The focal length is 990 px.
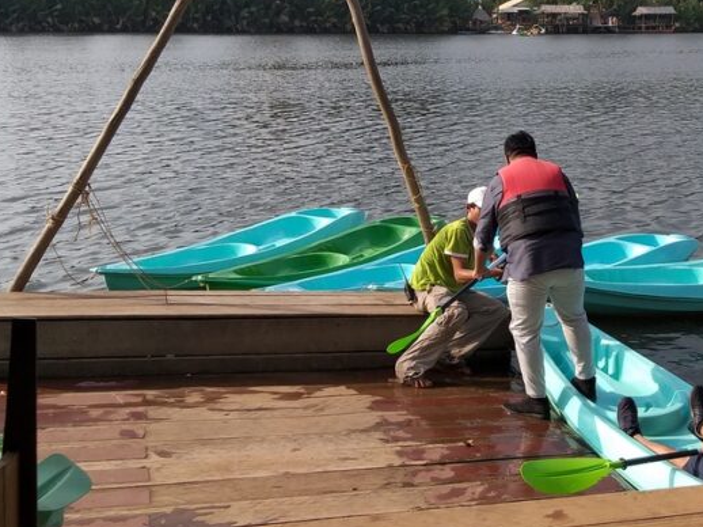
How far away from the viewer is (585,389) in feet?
22.0

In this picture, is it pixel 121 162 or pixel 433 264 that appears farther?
pixel 121 162

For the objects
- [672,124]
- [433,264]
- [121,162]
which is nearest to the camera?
[433,264]

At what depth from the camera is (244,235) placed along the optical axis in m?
14.0

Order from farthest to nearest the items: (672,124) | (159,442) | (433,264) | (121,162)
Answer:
(672,124), (121,162), (433,264), (159,442)

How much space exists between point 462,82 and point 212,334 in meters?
42.3

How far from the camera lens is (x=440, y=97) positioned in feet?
134

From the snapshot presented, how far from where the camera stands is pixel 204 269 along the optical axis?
41.1 feet

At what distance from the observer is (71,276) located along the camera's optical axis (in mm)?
15099

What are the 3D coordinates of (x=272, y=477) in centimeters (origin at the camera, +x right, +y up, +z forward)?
(-41, -113, 546)

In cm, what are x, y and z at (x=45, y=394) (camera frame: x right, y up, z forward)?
(-192, -81, 663)

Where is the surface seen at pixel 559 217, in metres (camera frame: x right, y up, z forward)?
(1.32, 0.29, 6.20)

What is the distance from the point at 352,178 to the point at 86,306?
16568mm

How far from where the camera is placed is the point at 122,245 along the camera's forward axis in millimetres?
17060

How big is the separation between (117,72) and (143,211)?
31.6m

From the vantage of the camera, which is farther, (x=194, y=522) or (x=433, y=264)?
(x=433, y=264)

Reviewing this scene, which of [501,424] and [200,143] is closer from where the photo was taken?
[501,424]

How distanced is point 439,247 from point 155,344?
2.04 m

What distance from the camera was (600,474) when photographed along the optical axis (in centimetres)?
525

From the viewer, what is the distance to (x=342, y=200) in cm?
2095

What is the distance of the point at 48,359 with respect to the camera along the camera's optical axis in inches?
270

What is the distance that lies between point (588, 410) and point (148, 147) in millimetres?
22095

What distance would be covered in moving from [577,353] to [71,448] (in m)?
3.23
